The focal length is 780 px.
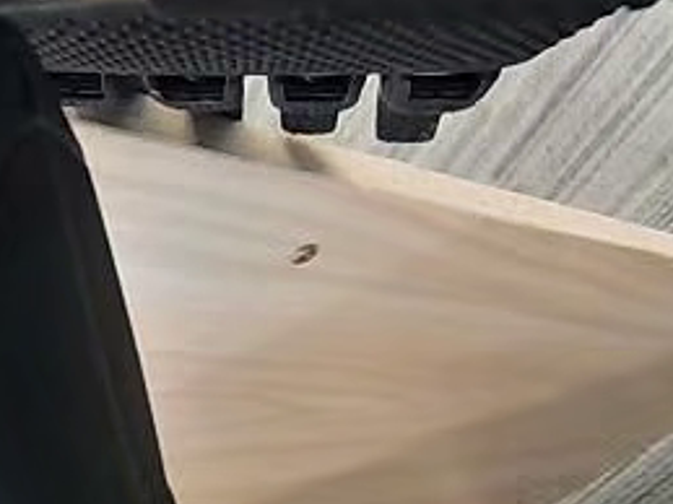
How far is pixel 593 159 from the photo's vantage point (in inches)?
35.94

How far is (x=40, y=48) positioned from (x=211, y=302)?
4.50 inches

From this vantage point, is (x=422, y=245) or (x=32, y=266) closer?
(x=32, y=266)

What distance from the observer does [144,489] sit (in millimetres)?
62

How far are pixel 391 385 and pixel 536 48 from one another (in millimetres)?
192

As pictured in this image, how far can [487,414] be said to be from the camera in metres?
0.340

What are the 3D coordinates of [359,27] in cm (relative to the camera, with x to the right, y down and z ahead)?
(0.2, -2.0, 7.2)

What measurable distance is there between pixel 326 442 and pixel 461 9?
0.236 metres

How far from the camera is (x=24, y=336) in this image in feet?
0.165

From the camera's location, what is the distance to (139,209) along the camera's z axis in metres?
0.150

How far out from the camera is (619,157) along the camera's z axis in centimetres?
88.9

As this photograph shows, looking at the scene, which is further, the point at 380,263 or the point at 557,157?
the point at 557,157

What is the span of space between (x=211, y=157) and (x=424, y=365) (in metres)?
0.139

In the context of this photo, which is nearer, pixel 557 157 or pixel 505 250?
pixel 505 250

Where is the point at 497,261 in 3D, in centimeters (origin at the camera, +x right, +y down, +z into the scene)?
(4.7, 0.3, 23.8)

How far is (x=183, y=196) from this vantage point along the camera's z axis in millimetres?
152

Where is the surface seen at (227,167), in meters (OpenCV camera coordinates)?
(-0.021, -0.016, 0.150)

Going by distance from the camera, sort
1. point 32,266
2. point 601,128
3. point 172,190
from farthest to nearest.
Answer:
point 601,128, point 172,190, point 32,266

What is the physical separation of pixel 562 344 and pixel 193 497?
0.151 metres

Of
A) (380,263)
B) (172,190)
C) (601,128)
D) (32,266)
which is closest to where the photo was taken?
(32,266)

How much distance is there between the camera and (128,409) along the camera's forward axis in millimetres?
62

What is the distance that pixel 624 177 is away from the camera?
885 millimetres

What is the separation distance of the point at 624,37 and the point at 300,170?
834 millimetres
